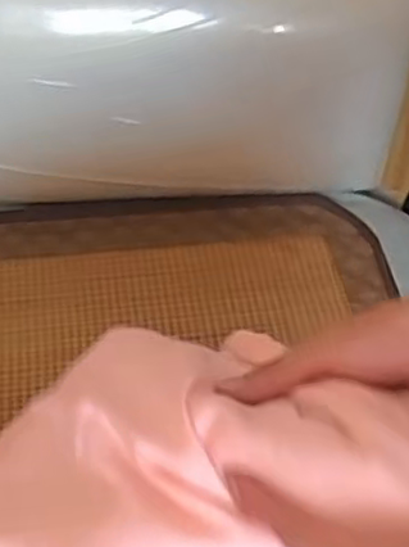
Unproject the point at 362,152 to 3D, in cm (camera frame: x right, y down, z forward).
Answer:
(16.0, -12.4, 83.8)

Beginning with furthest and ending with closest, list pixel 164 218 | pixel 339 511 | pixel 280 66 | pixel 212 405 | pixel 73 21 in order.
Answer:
1. pixel 164 218
2. pixel 280 66
3. pixel 73 21
4. pixel 212 405
5. pixel 339 511

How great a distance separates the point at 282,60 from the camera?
2.472 ft

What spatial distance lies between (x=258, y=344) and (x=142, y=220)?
0.357m

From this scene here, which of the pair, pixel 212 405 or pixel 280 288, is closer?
pixel 212 405

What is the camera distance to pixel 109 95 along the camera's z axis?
72.7cm

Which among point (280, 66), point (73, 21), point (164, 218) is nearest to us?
point (73, 21)

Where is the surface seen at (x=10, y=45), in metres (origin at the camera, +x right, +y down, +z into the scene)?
(-0.168, -0.198, 0.685)

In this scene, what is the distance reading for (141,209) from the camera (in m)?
0.830

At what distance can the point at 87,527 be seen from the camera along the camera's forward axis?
0.397 metres

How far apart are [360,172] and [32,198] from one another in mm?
338

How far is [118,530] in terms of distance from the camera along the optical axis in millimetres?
394

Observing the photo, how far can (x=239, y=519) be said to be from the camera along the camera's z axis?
0.390m

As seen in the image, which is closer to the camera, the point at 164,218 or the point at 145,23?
the point at 145,23

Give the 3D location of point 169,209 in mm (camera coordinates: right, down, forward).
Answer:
(-36, -66, 836)

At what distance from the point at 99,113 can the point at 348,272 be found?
0.975 feet

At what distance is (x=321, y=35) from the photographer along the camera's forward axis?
2.448 feet

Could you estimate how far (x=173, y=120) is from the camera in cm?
76.2

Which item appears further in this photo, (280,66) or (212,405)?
(280,66)

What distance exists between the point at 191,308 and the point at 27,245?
17.2 cm

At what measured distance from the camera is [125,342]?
47.1 centimetres

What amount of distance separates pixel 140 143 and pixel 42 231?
135 mm

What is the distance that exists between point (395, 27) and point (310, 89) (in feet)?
0.311
